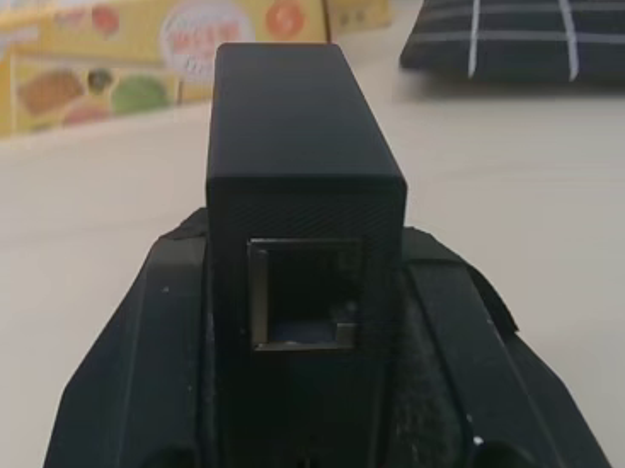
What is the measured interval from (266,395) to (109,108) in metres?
0.281

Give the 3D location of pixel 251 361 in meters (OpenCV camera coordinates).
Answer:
(-0.007, 0.014, 0.073)

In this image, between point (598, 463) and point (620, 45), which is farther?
point (620, 45)

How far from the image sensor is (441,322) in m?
0.070

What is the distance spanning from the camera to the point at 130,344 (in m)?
0.065

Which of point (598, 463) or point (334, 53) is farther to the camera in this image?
point (334, 53)

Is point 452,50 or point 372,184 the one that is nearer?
point 372,184

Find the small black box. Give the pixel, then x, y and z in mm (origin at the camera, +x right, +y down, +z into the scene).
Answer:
(302, 298), at (-1, 7, 72)

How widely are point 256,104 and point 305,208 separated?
0.023m

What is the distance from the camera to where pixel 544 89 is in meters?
0.302

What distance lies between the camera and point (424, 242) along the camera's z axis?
84mm

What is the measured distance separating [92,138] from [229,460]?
0.265 metres

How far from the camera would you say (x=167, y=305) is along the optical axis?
0.226ft

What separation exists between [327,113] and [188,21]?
249 mm

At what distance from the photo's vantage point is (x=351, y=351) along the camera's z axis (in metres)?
0.074

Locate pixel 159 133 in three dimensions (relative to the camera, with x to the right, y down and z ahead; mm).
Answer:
(-73, -48, 311)

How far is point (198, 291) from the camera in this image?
0.231 ft

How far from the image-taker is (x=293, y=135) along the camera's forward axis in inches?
3.05
